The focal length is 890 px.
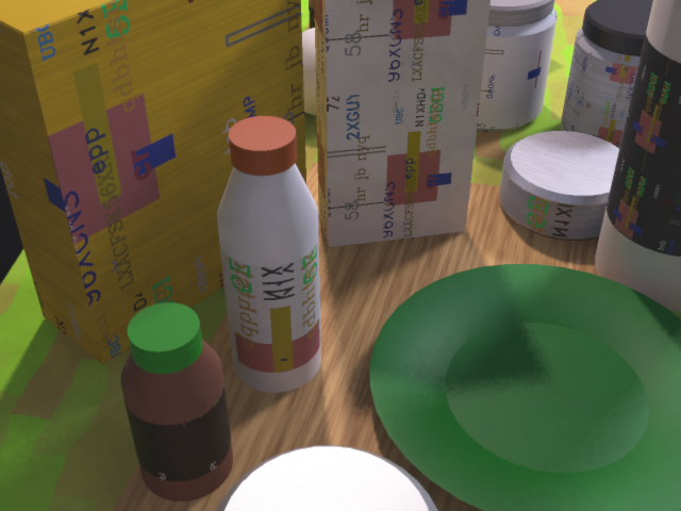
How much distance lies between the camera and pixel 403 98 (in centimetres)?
50.2

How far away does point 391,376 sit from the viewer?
0.455m

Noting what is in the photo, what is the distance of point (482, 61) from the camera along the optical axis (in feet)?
1.630

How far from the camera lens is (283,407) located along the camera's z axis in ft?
1.498

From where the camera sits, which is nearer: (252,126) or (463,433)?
(252,126)

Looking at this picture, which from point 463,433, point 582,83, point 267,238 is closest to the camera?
point 267,238

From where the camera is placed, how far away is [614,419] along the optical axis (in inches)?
17.49

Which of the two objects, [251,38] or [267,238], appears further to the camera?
[251,38]

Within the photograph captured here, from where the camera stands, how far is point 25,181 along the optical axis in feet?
1.418

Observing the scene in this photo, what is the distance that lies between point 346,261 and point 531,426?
16.3 centimetres

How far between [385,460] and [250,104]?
0.246 metres

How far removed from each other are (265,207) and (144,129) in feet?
0.263

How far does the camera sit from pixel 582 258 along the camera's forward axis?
1.809 feet

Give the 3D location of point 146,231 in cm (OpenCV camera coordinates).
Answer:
(-10.1, -1.2, 46.1)

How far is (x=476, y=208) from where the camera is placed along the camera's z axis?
0.593m

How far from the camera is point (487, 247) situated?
1.837ft

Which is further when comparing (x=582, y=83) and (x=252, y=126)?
(x=582, y=83)

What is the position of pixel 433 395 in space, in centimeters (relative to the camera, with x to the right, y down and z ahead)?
(4.8, 7.2, 45.3)

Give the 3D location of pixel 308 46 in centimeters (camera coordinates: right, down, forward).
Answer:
(-2.4, -15.3, 64.7)

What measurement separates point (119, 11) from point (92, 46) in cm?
2.0

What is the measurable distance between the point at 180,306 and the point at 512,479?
6.75 inches

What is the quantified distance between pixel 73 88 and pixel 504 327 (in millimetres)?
261

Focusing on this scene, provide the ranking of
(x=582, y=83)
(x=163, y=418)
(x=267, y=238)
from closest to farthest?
(x=163, y=418) < (x=267, y=238) < (x=582, y=83)
